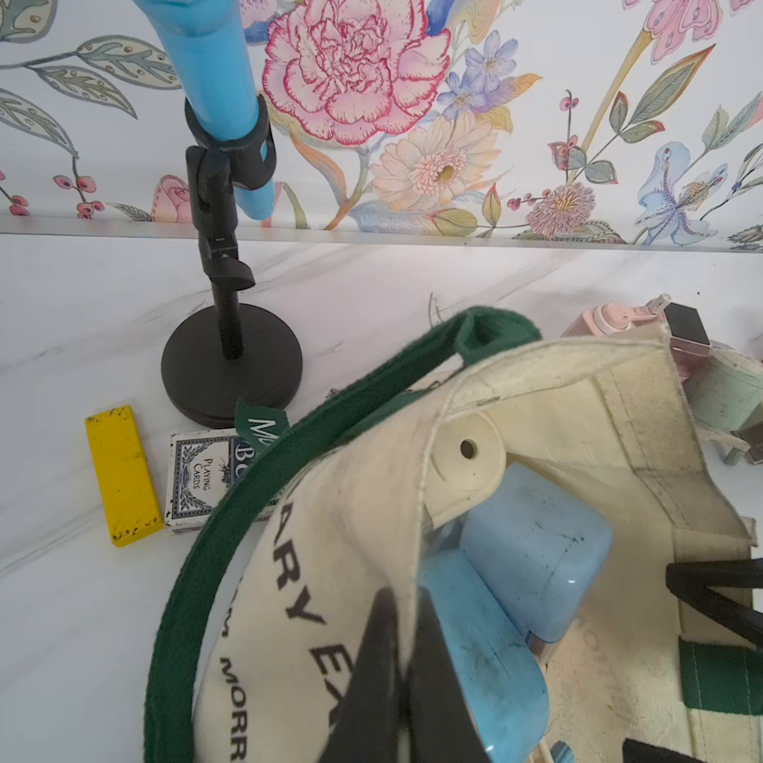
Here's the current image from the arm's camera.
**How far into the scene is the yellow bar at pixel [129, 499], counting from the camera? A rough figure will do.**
29 centimetres

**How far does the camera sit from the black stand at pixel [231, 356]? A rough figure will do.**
35 centimetres

